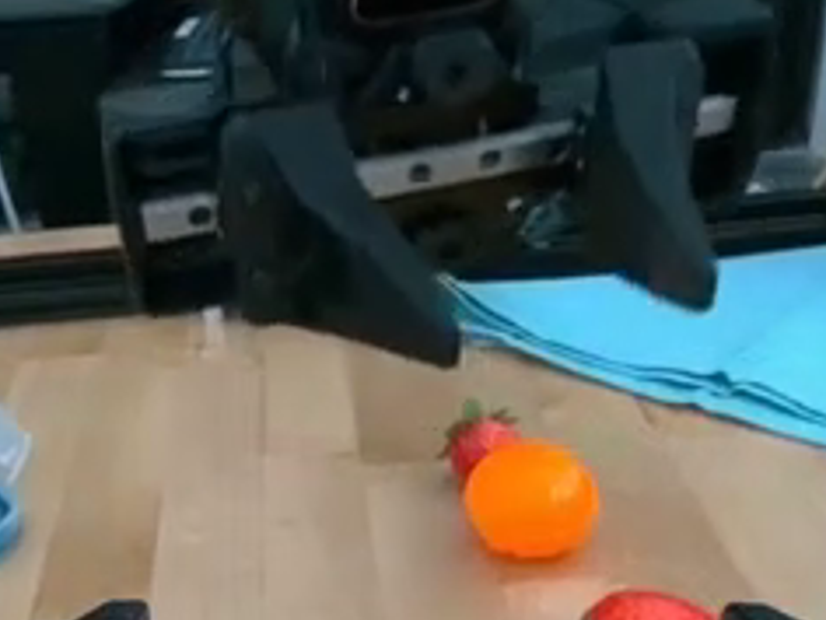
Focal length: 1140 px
<question>How wide is the orange toy fruit at (x=530, y=492), so I know how far to open the claw, in inches? No need to be exact.</question>
<answer>2 inches.</answer>
